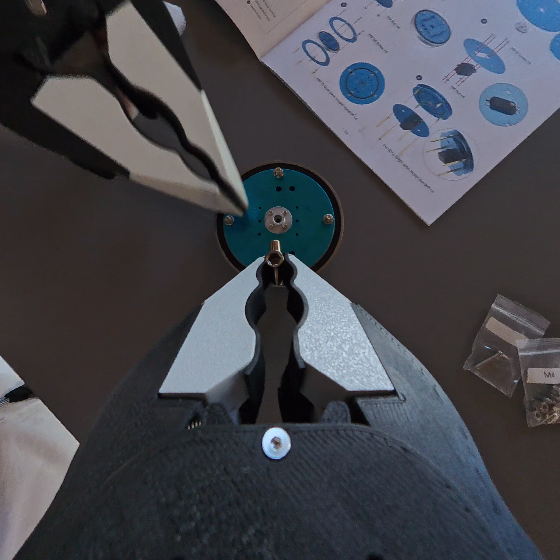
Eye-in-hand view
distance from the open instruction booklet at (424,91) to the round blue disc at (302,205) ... 160 mm.
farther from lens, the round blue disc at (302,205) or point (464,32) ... Point (464,32).
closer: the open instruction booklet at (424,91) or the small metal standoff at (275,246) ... The small metal standoff.
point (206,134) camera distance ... 128 mm.
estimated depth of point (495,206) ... 192 mm.
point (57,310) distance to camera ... 194 mm.
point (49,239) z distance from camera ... 201 mm.
